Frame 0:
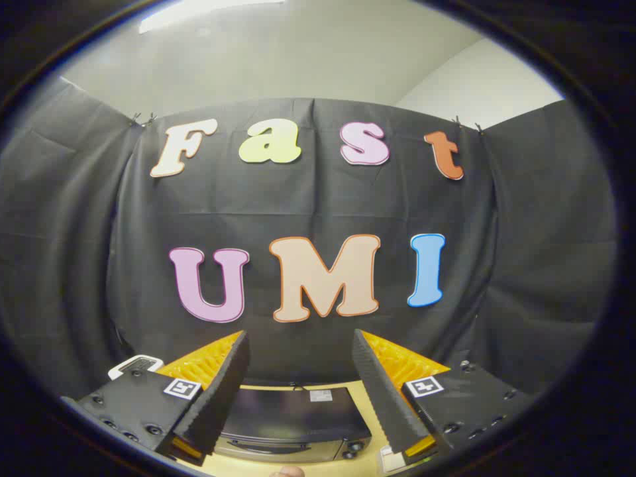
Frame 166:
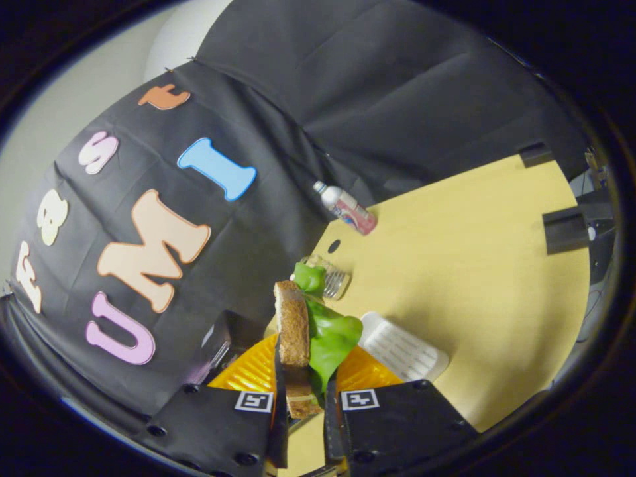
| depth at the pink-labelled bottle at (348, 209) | 502 mm |
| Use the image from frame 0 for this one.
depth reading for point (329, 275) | 679 mm |
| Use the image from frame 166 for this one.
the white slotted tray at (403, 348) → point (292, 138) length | 918 mm |
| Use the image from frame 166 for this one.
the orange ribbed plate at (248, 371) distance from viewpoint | 80 mm |
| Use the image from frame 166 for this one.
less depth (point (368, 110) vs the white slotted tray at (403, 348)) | The white slotted tray at (403, 348) |
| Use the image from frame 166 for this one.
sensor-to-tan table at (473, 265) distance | 249 mm |
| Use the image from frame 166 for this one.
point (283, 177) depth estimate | 796 mm |
